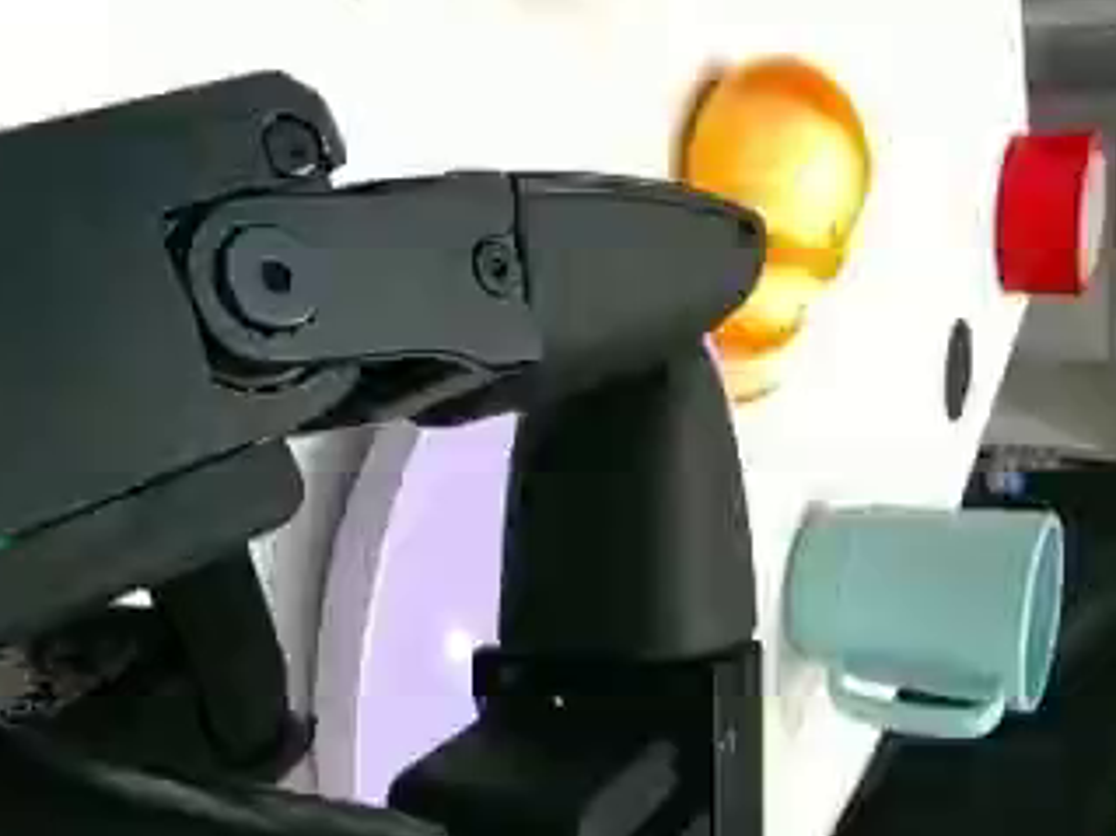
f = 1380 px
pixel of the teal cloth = Not in frame
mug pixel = (921, 613)
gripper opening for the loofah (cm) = No loofah visible
